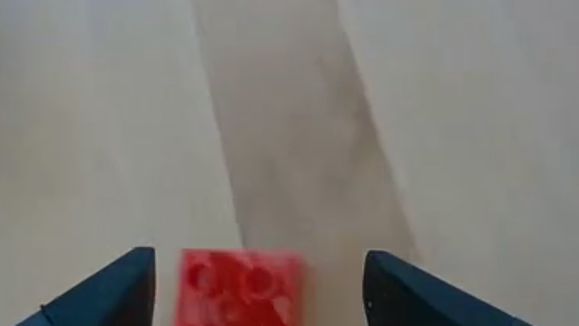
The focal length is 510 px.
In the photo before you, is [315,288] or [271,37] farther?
[271,37]

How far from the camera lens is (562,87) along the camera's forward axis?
15.9 cm

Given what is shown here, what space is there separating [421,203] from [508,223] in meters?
0.023

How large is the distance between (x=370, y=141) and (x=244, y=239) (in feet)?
0.164

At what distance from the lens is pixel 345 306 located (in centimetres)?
15.1

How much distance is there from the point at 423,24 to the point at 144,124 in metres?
0.100

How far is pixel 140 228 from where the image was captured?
171mm

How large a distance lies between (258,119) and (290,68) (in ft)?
0.068

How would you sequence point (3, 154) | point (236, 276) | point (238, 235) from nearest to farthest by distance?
point (236, 276)
point (238, 235)
point (3, 154)

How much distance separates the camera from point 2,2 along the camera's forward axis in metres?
0.218

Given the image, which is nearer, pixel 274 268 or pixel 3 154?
pixel 274 268

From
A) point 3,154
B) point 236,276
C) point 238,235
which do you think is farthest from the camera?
point 3,154

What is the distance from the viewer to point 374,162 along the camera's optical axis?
0.533 feet

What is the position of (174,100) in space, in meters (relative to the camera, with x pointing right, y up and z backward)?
(-0.042, 0.023, -0.184)

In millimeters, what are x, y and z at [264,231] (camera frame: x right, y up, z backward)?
(-8, -22, -163)

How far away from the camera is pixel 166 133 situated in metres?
0.180

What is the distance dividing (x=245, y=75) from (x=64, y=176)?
7.8cm

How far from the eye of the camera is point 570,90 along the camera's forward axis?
15.8 centimetres

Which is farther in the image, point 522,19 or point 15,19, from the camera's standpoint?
point 15,19

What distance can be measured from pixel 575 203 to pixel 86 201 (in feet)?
0.502

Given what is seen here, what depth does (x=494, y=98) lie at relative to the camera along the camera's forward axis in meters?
0.162

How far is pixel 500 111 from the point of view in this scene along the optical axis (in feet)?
0.525

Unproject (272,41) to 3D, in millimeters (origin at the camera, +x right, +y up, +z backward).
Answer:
(-7, 42, -183)
